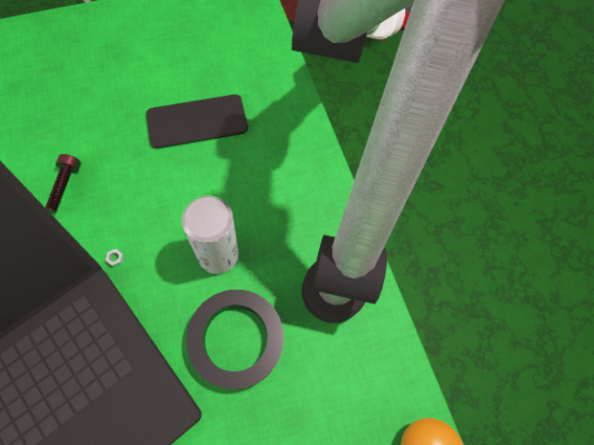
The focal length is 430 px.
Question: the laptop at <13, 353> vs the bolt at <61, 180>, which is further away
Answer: The bolt is the more distant one.

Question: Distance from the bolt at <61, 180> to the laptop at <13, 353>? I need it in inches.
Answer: The distance is about 9 inches.

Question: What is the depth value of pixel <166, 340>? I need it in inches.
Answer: Looks like 21 inches.

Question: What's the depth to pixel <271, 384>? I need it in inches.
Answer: 20 inches, roughly.

